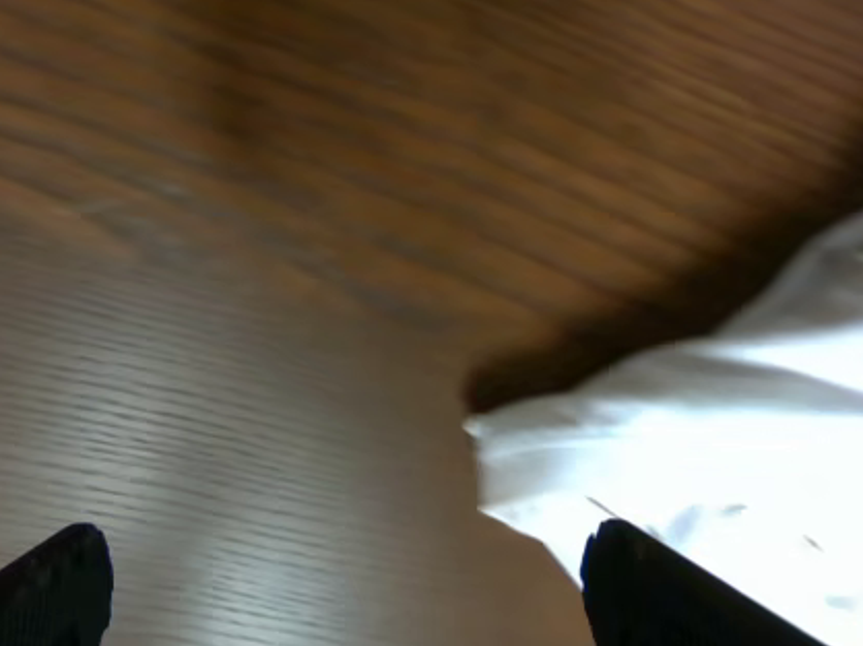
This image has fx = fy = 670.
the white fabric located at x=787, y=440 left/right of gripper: Right.
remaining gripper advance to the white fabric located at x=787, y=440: 9.5 cm.
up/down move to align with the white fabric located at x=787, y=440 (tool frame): Down by 5.0 cm.
